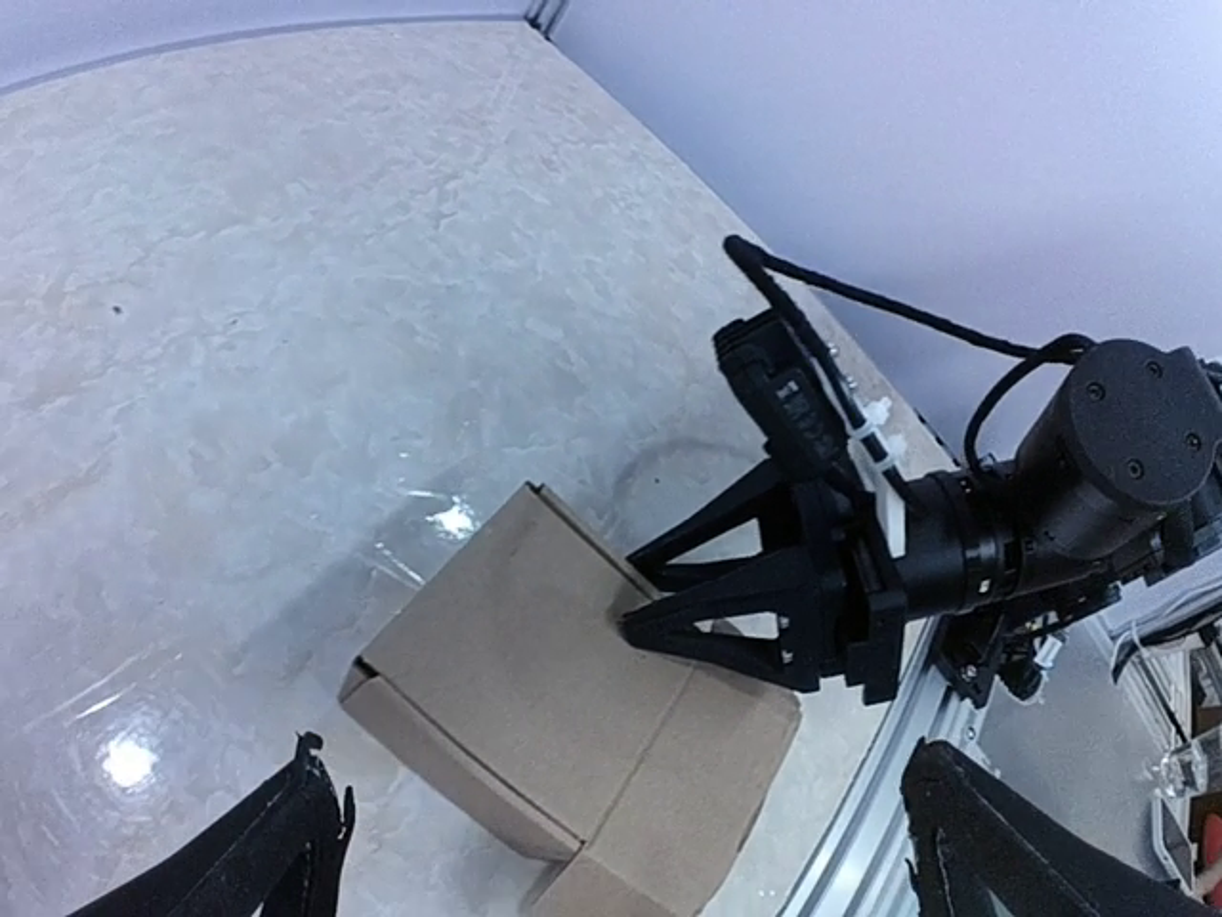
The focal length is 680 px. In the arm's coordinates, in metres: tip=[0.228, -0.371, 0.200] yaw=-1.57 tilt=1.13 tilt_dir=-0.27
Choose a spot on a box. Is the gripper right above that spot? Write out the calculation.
Box: pixel (617, 763)
Where the gripper would land: (386, 830)
Error right in the image ≈ 0.070 m
Error up in the image ≈ 0.028 m
Image right, in the arm's axes = (cos(yaw), sin(yaw)) = (cos(-1.57), sin(-1.57)) = (0.001, -1.000)
Image up, in the arm's axes = (-sin(yaw), cos(yaw)) = (1.000, 0.001)
Move = error right × image right + error up × image up = 0.070 × (0.001, -1.000) + 0.028 × (1.000, 0.001) = (0.028, -0.070) m
Goal = tip + move = (0.228, -0.371) + (0.028, -0.070) = (0.256, -0.441) m
Length of the move = √(0.028² + (-0.070)²) = 0.075 m
Lined up (within 0.02 m)? 0.075 ≥ 0.02, so no
